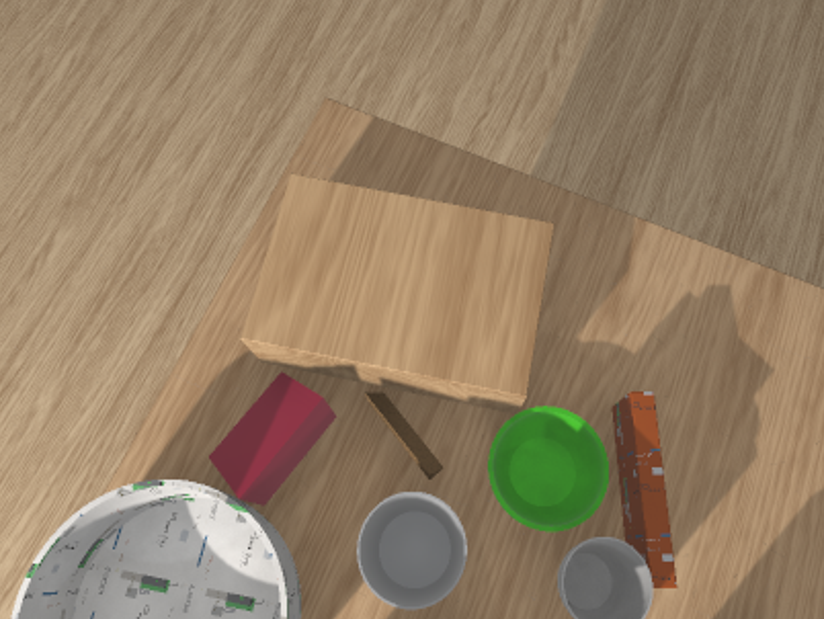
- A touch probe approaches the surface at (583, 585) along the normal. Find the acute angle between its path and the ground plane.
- Around 90°.
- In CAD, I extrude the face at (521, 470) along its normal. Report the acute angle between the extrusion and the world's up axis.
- Around 1°.
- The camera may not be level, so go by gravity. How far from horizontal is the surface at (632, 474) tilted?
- Around 88°.
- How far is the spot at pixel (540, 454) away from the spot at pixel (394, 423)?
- Around 13.5 cm.
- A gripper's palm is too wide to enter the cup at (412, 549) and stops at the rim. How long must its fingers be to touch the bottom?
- Around 9.7 cm.
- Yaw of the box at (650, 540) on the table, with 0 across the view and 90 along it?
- Around 90°.
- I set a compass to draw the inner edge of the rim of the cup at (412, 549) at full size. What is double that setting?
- Around 7.8 cm.
